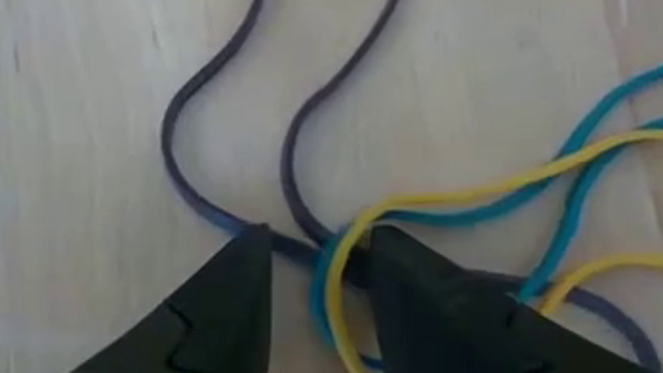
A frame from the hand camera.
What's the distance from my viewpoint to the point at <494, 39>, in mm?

approximately 124 mm

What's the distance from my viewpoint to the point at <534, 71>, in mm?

approximately 125 mm

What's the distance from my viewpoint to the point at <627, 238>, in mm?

approximately 125 mm

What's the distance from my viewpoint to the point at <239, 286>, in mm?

approximately 80 mm

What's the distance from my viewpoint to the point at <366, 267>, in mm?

approximately 112 mm

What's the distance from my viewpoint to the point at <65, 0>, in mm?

approximately 107 mm

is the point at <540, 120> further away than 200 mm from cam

nope

